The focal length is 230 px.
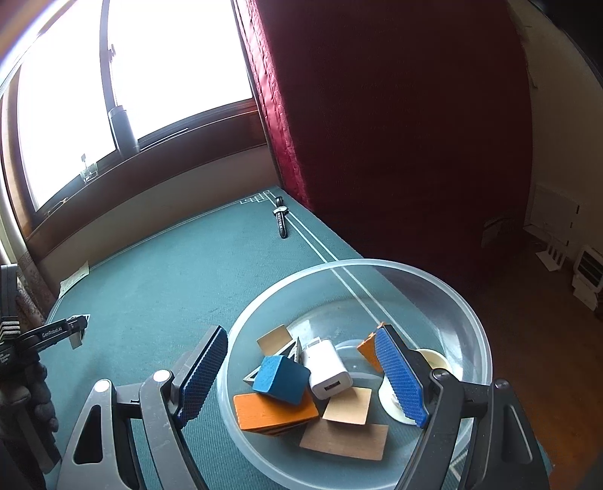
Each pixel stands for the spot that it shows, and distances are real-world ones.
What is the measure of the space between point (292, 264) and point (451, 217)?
61.6cm

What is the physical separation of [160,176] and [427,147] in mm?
737

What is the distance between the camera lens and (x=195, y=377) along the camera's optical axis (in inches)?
2.93

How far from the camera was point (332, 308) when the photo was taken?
0.247 metres

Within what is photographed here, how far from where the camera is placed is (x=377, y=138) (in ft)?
1.421

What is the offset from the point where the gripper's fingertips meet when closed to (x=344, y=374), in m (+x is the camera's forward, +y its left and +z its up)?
(0.021, -0.028, -0.041)

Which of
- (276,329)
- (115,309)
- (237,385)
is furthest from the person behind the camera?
(115,309)

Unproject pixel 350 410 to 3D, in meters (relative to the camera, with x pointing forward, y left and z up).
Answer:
(0.139, -0.033, -0.103)

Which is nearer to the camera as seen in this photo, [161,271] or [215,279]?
[215,279]

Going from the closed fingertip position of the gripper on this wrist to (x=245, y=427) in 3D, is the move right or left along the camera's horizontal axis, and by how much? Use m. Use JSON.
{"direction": "left", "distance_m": 0.039}

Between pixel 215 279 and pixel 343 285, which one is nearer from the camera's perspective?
pixel 343 285

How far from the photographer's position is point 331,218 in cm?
49.5

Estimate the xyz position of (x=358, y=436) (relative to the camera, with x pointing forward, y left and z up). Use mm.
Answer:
(127, -39, -119)

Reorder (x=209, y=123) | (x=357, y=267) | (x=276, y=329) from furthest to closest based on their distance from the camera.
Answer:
(x=209, y=123) → (x=357, y=267) → (x=276, y=329)

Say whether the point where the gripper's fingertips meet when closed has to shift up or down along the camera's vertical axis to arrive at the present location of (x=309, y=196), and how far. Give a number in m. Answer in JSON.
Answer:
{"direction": "up", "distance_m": 0.179}

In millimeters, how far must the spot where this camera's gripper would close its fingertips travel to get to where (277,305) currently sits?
114

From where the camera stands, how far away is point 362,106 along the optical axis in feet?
1.274

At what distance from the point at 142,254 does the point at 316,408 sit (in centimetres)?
51.9

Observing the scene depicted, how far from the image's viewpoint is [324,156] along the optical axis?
42.6cm

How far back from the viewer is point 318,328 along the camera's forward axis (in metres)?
0.229

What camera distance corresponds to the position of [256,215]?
485mm

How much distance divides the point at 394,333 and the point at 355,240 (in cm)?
45.6

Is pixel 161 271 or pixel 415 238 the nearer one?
pixel 161 271

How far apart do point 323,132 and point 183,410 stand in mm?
466

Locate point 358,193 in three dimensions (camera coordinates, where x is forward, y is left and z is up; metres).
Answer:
(0.485, -0.122, 0.159)

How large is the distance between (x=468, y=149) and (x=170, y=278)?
2.912 ft

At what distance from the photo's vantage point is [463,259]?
79.0 cm
